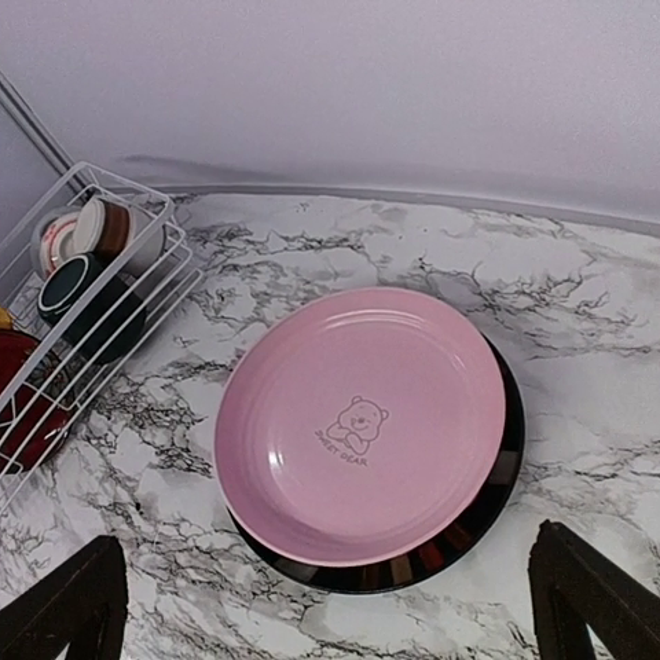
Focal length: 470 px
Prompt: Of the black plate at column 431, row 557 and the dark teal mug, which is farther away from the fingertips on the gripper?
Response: dark teal mug

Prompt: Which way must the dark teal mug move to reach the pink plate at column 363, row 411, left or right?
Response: right

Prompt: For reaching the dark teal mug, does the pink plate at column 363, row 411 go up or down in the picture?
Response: up

